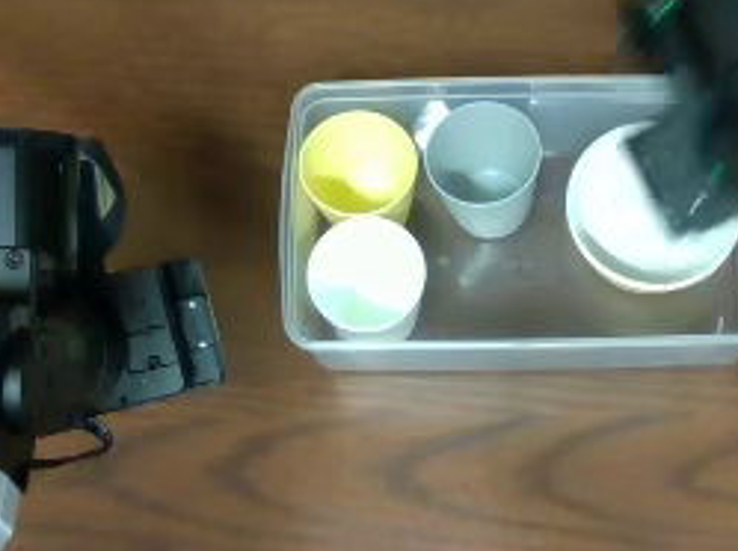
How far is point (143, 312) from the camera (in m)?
0.648
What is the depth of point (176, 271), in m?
0.675
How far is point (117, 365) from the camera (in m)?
0.629
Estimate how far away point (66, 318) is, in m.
0.582
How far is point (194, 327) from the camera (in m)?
0.668
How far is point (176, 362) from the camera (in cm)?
64.7
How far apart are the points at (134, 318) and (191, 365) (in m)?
0.039
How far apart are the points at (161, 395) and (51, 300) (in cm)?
7.8
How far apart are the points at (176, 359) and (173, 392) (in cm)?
1.6
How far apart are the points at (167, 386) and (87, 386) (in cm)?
5.8
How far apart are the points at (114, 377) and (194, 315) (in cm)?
5.5
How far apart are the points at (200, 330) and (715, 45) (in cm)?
28.3
